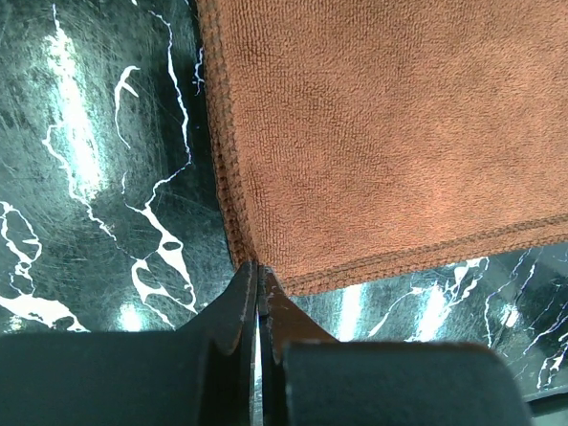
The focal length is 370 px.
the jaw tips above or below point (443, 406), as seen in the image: above
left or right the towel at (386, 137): right
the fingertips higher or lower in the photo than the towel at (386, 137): lower
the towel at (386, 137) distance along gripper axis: 0.042 meters
